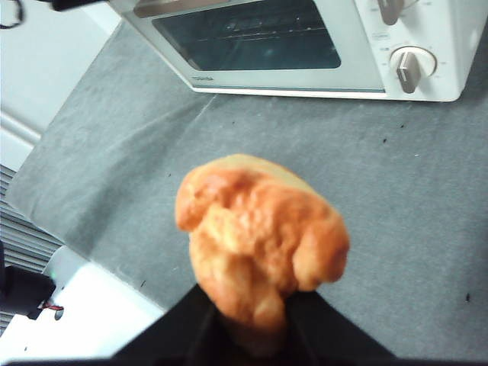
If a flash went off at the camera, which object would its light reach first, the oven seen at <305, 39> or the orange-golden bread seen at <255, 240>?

the orange-golden bread

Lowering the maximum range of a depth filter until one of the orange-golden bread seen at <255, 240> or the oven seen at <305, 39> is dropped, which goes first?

the oven

